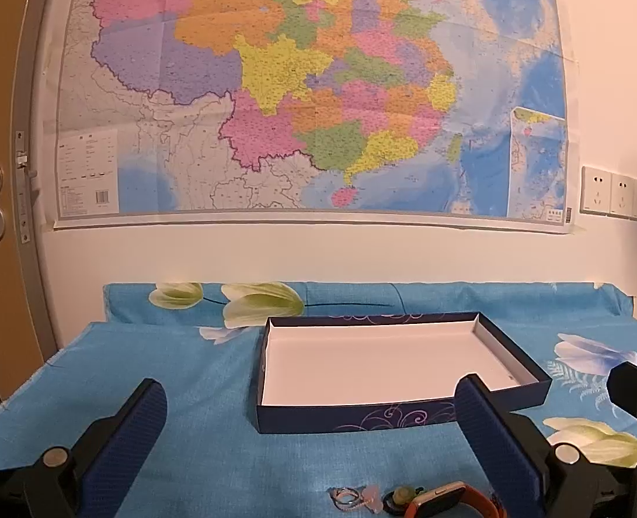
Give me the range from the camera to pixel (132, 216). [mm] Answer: About 515 millimetres.
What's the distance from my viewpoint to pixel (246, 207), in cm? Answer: Depth: 52.0 centimetres.
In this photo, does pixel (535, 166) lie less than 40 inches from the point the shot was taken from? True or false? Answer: true
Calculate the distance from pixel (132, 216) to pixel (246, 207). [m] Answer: Estimated: 0.189 metres.
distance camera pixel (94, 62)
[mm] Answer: It's 448 millimetres away.
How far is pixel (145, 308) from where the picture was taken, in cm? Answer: It's about 51.8 centimetres away.
